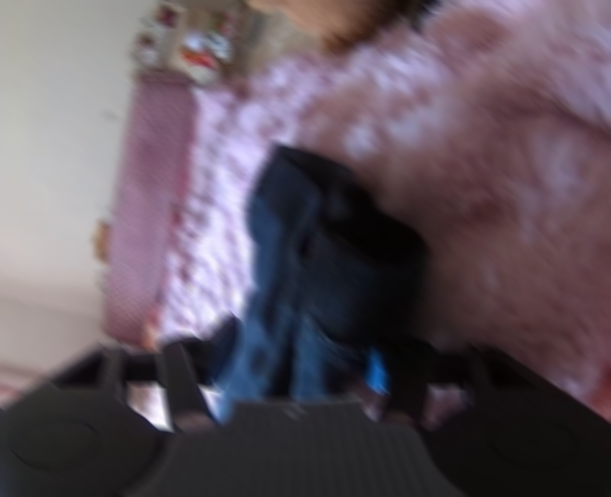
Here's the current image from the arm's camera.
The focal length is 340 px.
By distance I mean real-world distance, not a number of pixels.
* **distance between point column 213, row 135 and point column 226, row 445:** 955 mm.
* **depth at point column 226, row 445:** 50 mm.
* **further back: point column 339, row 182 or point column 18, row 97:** Point column 18, row 97.
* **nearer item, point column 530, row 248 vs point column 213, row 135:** Point column 530, row 248.
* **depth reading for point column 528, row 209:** 97 mm.
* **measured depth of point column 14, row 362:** 1667 mm.
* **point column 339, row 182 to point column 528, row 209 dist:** 94 mm.
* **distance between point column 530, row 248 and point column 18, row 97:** 2776 mm.
